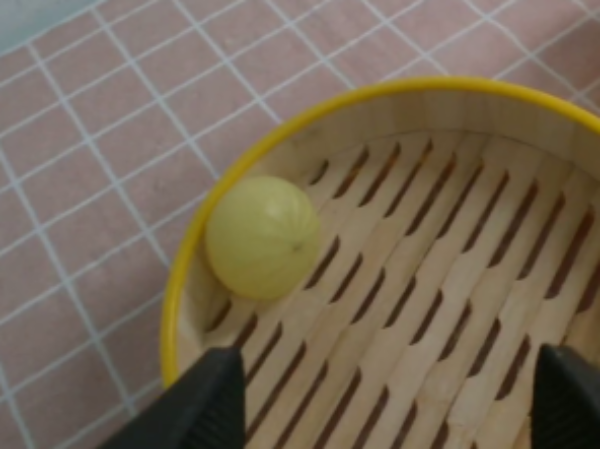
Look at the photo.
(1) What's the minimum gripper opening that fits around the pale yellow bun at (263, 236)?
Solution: That'd be about 54 millimetres.
